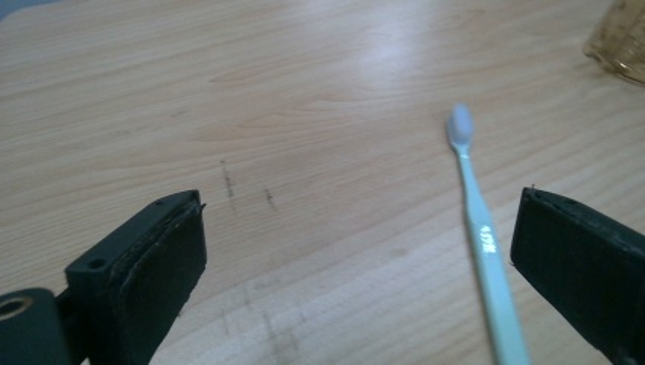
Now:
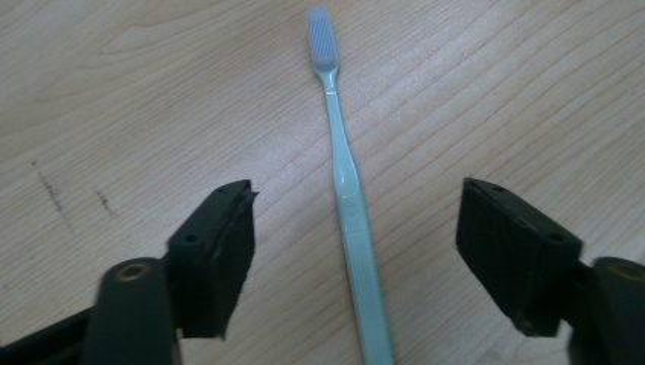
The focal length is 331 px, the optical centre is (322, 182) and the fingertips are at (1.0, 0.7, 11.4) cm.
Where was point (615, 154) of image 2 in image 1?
out of view
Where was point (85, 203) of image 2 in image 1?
[253, 195]
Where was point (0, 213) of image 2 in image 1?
[182, 189]
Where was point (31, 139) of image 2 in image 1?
[226, 146]
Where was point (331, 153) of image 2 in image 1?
[464, 198]
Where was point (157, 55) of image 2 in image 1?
[335, 116]
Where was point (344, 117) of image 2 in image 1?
[476, 176]
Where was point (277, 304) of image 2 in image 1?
[411, 313]
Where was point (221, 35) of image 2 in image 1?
[382, 114]
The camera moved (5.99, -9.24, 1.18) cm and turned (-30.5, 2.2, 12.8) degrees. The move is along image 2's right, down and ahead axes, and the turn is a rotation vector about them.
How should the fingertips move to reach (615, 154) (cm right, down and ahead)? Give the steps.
In image 1: out of view, so can't triangulate
Depth by eye ≈ 15.0 cm
Right of the camera = (x - centre x) · depth / focal length = (615 - 322) · 15.0 / 331 = 13.3 cm
Down from the camera = (y - centre y) · depth / focal length = (154 - 182) · 15.0 / 331 = -1.3 cm
Offset = (right, down, depth) - fingertips = (13.3, -1.3, 15.0) - (1.0, 0.7, 11.4) = (12.3, -2.0, 3.6) cm
If I closed now, would that point be between the fingertips? no
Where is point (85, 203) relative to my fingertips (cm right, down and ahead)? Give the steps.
In image 1: (253, 195)
Lens distortion: small
Corrected for the turn = (253, 195) rotated by (30.5, -2.2, -12.8) degrees = (214, 25)
Shift in y = 25 - 203 = -178 px
Pixels from centre = 25 - 182 = -157 px
Depth = (focal length · move down - pixels from centre · move ahead) / shift = (331 · (-9.24) - (-157) · 1.18) / (-178) = (-3058.44 - (-185.26)) / (-178) = -2873.18 / (-178) = 16.1 cm
Right of the camera = (x - centre x) · depth / focal length = (85 - 322) · 16.1 / 331 = -11.5 cm
Down from the camera = (y - centre y) · depth / focal length = (203 - 182) · 16.1 / 331 = 1.0 cm
Offset = (right, down, depth) - fingertips = (-11.5, 1.0, 16.1) - (1.0, 0.7, 11.4) = (-12.5, 0.3, 4.7) cm
If I closed now, would that point be between the fingertips? no
